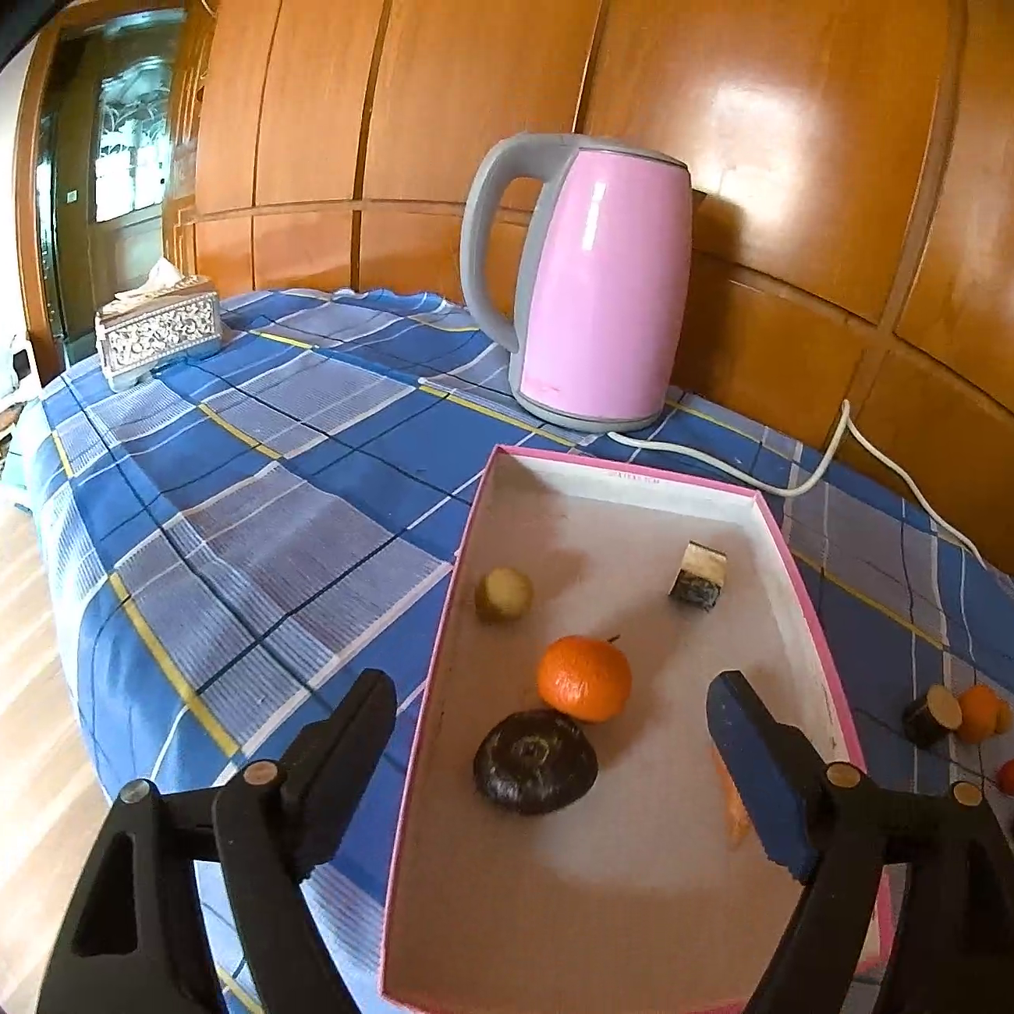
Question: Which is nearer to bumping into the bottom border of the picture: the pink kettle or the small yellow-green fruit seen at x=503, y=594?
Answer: the small yellow-green fruit

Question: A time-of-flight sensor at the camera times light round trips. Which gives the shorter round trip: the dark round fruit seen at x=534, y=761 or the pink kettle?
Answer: the dark round fruit

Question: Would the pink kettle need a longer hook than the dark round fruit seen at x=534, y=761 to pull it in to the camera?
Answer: yes

